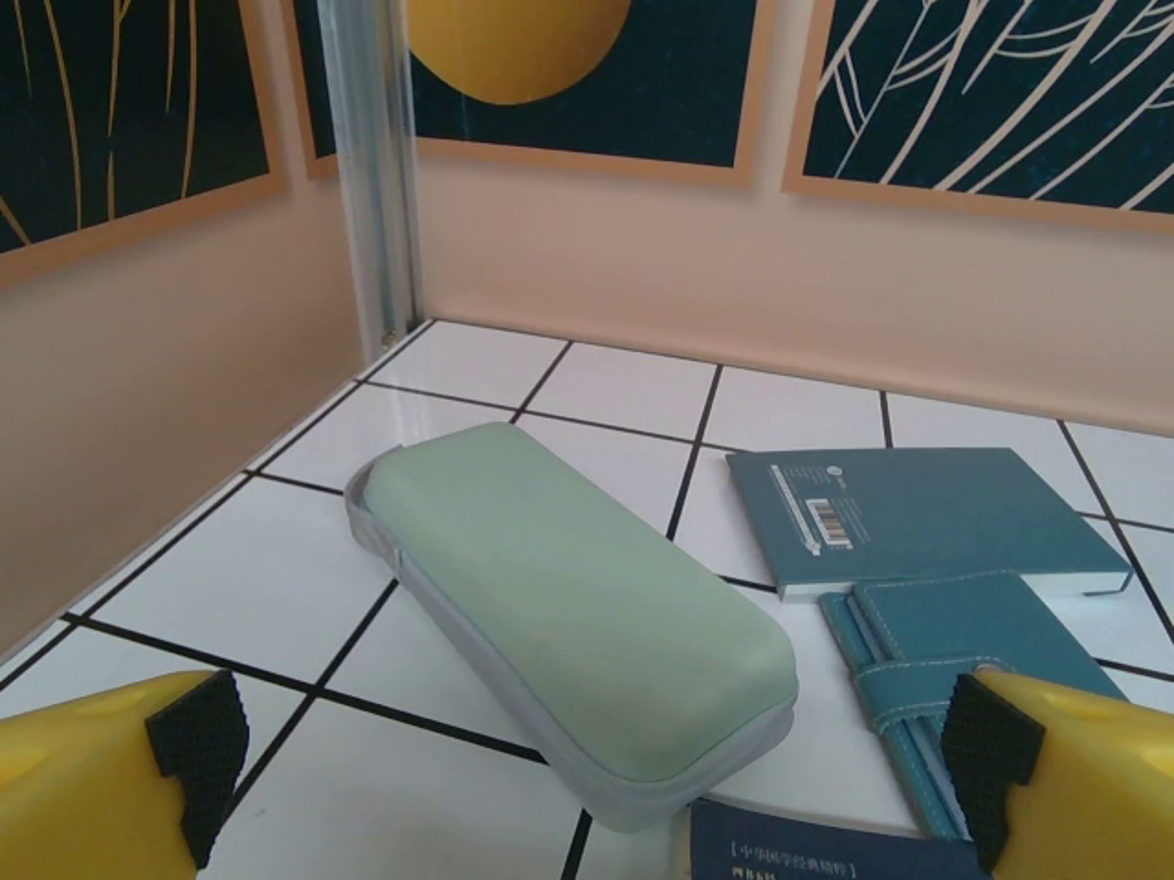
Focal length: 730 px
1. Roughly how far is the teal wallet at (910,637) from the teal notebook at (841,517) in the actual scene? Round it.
7 cm.
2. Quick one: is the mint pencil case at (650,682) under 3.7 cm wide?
No.
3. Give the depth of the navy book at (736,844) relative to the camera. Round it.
19 cm.
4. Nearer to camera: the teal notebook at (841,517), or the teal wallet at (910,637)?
The teal wallet.
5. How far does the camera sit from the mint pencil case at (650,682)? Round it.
20 cm.
